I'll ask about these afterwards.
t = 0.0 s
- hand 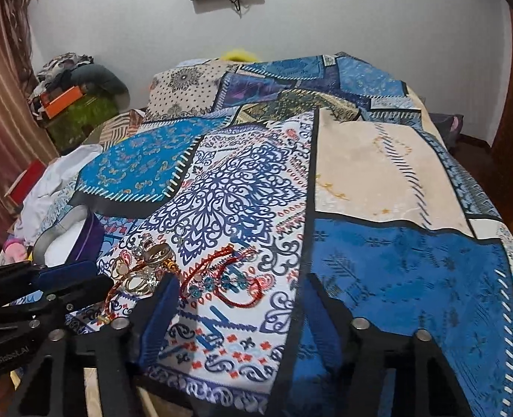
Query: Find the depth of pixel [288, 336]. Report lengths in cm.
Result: About 9.9 centimeters
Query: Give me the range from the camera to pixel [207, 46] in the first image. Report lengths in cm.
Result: About 118.3 centimeters
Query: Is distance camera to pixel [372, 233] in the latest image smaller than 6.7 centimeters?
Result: No
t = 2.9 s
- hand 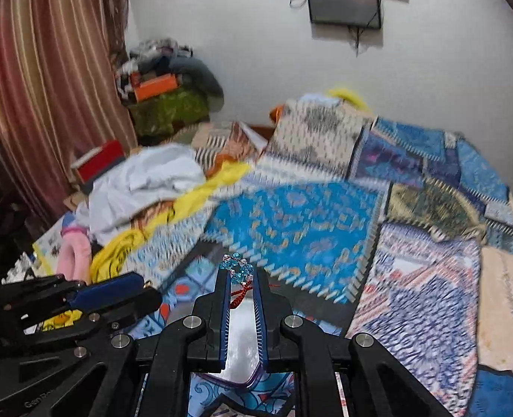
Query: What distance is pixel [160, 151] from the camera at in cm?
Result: About 87.3 centimeters
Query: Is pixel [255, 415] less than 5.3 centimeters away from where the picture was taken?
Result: No
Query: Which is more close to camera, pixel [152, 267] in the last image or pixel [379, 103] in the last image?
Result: Pixel [152, 267] in the last image
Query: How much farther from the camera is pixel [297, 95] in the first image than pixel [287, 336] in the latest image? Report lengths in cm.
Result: 35.9 centimeters
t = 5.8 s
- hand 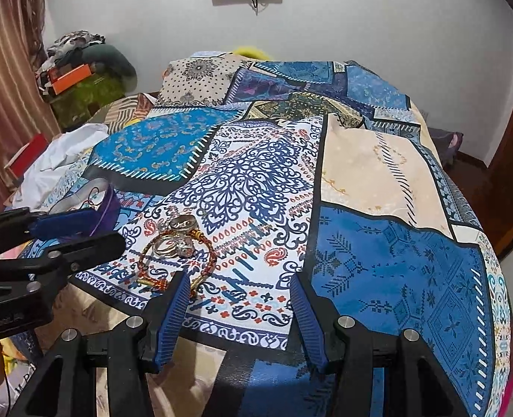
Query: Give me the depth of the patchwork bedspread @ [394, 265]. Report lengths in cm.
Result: About 14.8 centimeters
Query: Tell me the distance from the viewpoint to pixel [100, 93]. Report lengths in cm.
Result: About 121.5 centimeters
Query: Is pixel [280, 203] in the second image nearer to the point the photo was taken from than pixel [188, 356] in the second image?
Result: No
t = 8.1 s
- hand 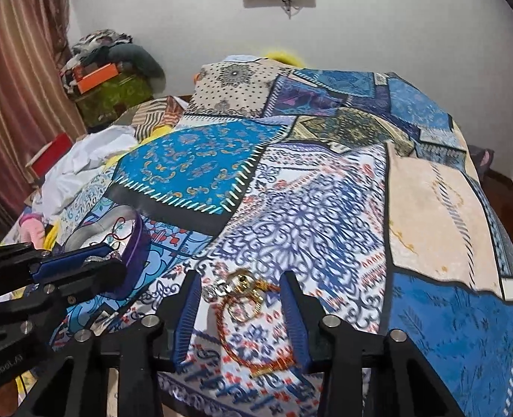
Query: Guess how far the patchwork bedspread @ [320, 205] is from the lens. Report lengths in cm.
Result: About 18.6 centimeters
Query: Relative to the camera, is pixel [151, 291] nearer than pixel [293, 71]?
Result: Yes
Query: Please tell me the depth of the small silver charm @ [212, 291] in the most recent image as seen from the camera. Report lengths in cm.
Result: About 15.0 centimeters
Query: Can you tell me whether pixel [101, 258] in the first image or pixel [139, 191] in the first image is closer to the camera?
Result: Pixel [101, 258] in the first image
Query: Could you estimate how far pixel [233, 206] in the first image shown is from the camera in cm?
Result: About 17.3 centimeters
